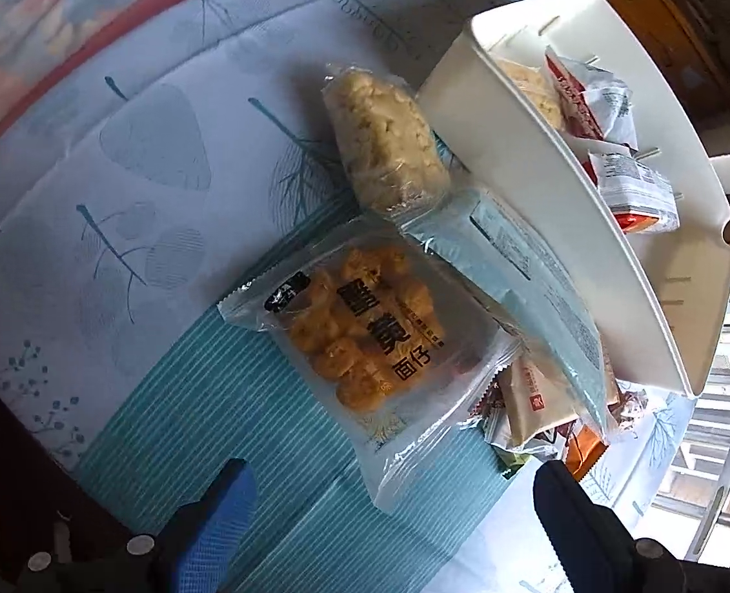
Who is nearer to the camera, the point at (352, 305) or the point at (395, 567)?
Looks like the point at (352, 305).
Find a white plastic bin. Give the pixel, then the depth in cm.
(530, 180), 25.1 centimeters
